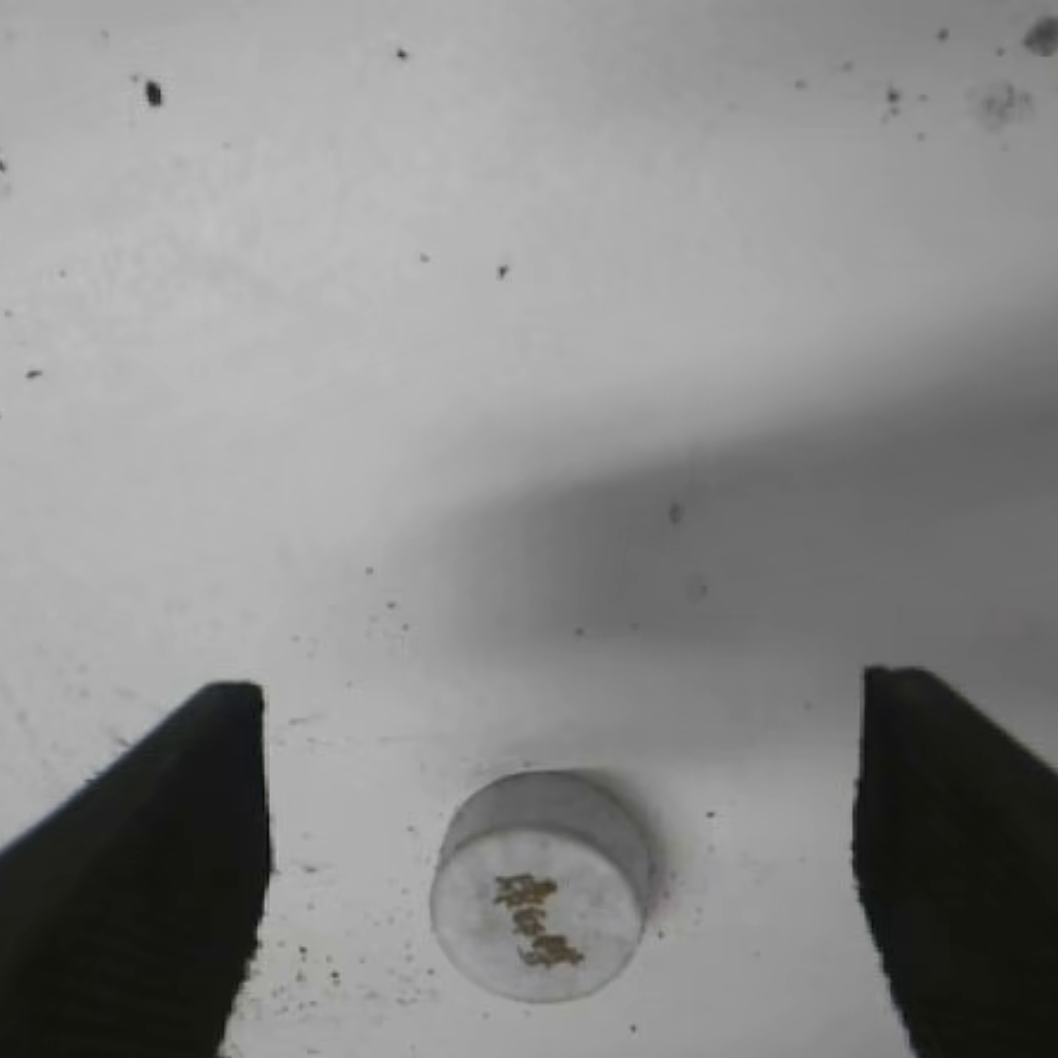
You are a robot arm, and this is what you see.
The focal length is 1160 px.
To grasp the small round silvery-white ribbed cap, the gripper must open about 2.8 centimeters.
